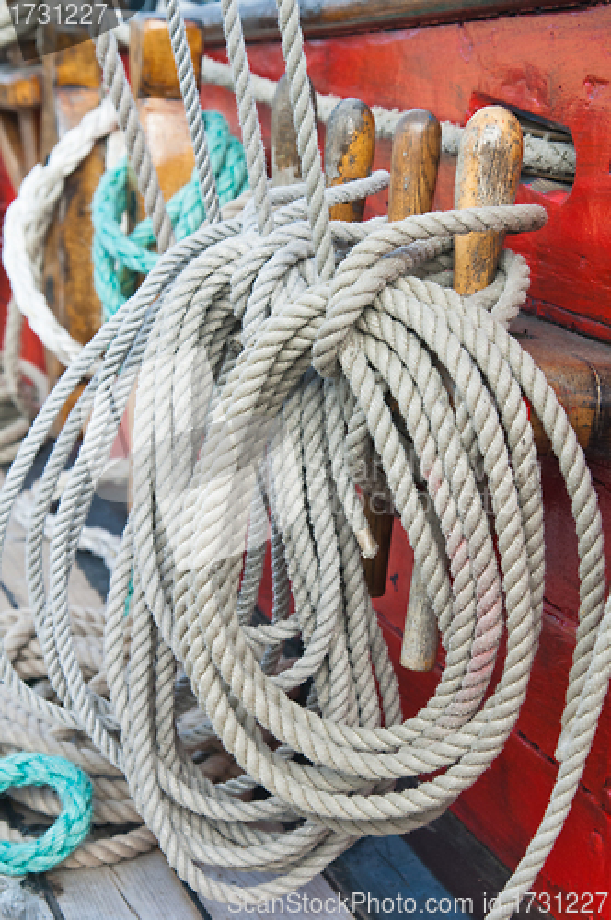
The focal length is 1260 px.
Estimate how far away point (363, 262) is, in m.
0.87
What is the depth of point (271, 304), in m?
0.90
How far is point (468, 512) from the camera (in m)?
0.86
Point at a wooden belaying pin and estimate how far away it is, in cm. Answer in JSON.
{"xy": [407, 203], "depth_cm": 93.1}
